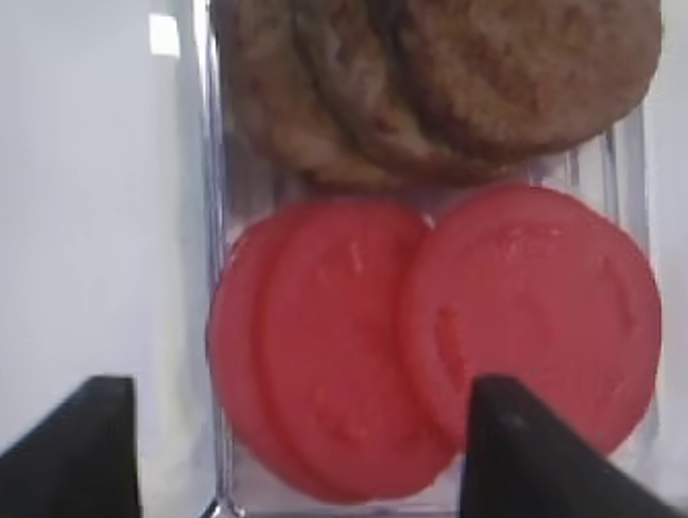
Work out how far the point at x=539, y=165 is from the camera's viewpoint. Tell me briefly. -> 11 inches.
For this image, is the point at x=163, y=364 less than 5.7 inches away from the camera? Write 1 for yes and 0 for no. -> 0
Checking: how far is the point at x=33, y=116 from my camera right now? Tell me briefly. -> Approximately 12 inches.
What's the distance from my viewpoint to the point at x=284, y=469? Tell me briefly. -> The depth is 10 inches.
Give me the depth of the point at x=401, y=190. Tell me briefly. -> Maybe 11 inches.
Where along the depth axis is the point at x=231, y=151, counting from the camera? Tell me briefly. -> It's about 12 inches away.
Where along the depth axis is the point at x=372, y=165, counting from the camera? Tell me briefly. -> I'd say 10 inches.
